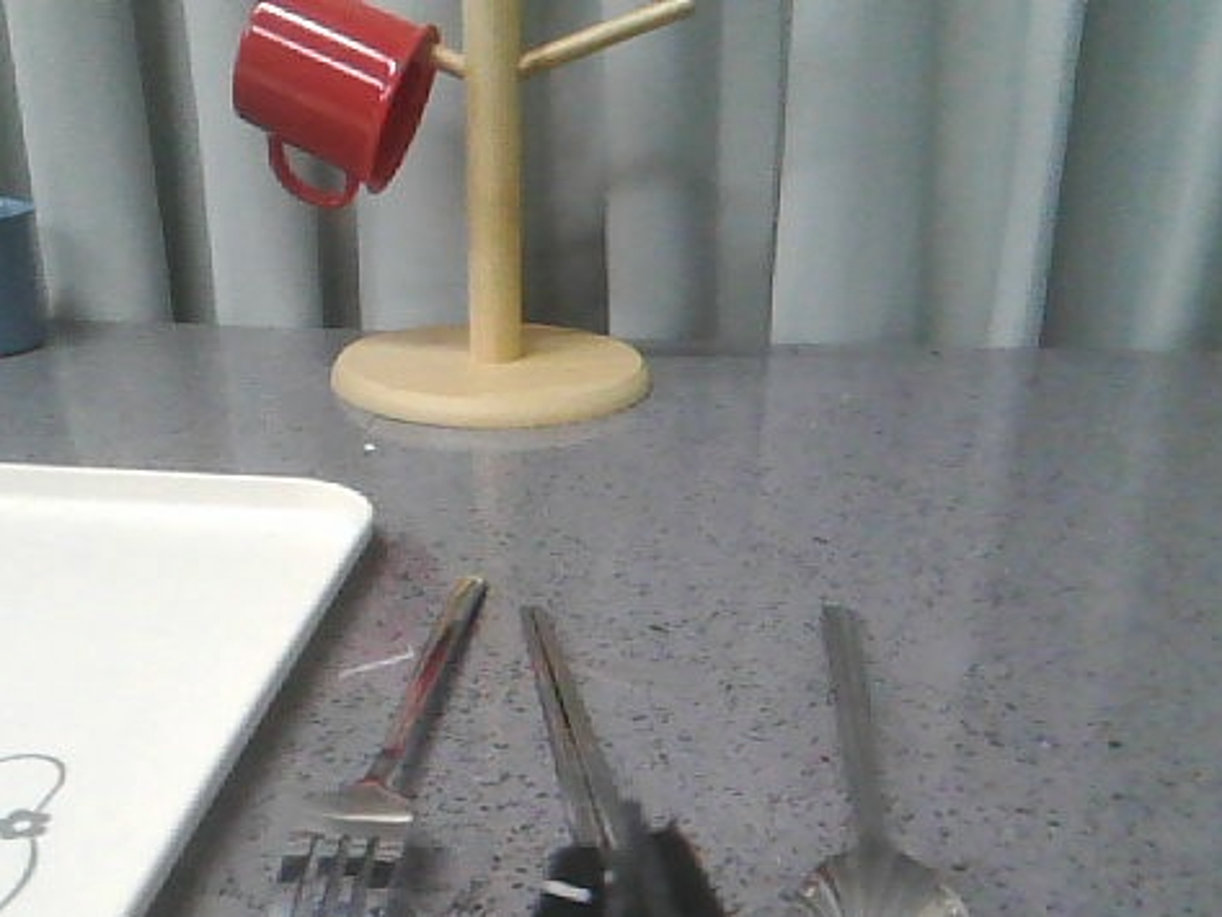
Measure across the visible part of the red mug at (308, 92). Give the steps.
Real size ≈ 7.6 cm
Endpoints: (236, 66), (414, 130)
Size in pixels = sqrt((414 - 236)^2 + (130 - 66)^2) = 189 px
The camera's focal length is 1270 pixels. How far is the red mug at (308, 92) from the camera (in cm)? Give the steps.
Distance = focal length * real size / size in pixels = 1270 * 7.6 / 189 = 51.1 cm
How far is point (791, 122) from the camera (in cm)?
63.2
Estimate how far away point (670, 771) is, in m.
0.300
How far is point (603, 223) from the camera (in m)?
0.672
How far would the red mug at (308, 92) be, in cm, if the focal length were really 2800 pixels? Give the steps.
Distance = focal length * real size / size in pixels = 2800 * 7.6 / 189 = 112.6 cm
